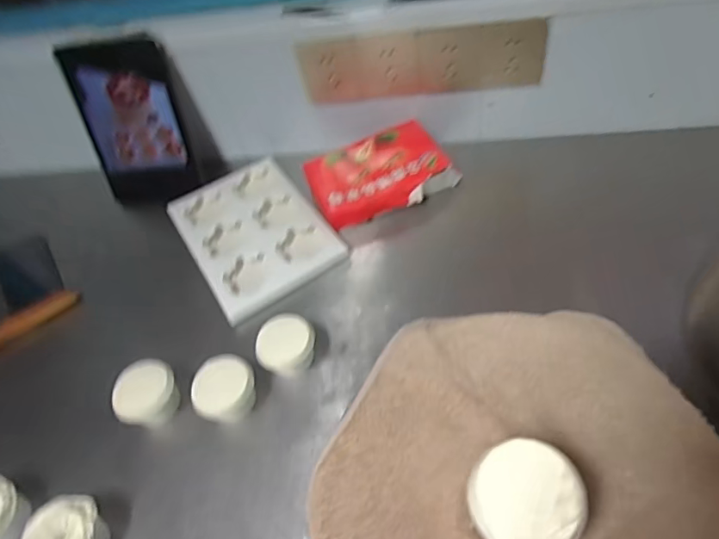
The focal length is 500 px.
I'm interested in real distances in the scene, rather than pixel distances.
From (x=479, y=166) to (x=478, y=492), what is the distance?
24.21 inches

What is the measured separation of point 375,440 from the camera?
39.5 cm

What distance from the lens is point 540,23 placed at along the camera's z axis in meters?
0.64

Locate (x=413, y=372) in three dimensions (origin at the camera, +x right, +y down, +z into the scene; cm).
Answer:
(4.6, 8.6, 41.5)

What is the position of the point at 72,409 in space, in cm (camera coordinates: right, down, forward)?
(-42.7, 20.9, 76.5)

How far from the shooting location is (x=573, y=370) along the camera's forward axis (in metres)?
0.41

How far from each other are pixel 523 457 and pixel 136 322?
0.81 metres

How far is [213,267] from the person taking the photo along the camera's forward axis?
696 millimetres

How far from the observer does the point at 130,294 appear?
3.007 ft

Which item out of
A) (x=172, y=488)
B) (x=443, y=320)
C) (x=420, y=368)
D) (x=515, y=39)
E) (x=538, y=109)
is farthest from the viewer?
(x=538, y=109)

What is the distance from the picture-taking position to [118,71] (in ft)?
2.25

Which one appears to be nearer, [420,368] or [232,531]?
[420,368]

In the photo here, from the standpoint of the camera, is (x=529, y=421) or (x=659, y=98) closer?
(x=529, y=421)

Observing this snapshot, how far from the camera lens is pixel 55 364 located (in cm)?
83.0

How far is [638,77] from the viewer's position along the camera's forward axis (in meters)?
0.69

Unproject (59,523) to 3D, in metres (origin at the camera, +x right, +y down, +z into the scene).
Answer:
(-0.269, 0.230, 0.463)

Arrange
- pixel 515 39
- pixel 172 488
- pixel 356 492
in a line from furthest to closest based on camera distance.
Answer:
pixel 515 39
pixel 172 488
pixel 356 492

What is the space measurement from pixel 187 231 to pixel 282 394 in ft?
1.01

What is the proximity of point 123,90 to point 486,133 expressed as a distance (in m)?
0.53

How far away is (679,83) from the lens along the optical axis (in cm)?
70.3

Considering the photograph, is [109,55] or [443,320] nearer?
[443,320]

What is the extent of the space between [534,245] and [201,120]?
1.951 feet

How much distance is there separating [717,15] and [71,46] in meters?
0.87
